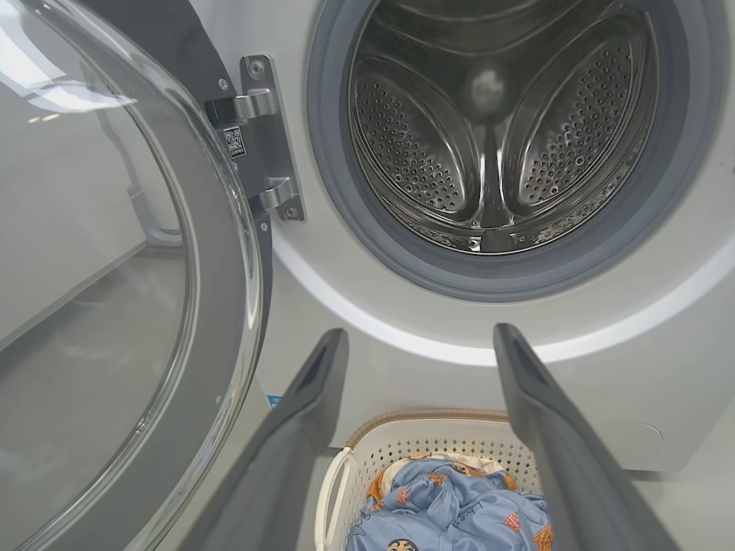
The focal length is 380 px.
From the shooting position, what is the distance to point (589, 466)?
0.059 metres

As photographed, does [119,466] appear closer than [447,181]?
Yes

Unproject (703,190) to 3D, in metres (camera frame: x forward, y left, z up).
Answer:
(0.290, -0.289, 0.075)

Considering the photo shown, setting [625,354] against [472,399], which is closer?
[625,354]

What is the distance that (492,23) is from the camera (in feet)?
1.779

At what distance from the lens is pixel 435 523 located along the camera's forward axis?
0.411 meters

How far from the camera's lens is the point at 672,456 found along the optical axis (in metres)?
0.436

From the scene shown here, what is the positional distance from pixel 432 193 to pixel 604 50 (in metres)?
0.340

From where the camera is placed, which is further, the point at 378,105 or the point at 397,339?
the point at 378,105

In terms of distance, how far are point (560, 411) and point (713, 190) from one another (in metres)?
0.353

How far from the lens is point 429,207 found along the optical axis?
70.4 cm

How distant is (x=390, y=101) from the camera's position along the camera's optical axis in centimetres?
63.0

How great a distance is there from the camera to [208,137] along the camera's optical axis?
191 millimetres

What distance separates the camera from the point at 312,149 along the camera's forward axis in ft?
1.162

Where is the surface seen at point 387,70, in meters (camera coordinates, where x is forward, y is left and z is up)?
(0.611, -0.032, 0.329)

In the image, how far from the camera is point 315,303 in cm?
42.8

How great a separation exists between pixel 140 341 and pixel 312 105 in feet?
0.739

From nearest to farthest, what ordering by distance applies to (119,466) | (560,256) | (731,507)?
(119,466)
(560,256)
(731,507)

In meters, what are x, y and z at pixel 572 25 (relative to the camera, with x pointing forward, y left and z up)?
(0.522, -0.297, 0.367)

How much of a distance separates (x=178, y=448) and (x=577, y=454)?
0.763ft

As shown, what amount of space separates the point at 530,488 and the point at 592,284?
29.1 cm

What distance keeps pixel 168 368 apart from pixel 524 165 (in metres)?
0.605

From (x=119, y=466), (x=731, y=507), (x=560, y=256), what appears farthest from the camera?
(x=731, y=507)
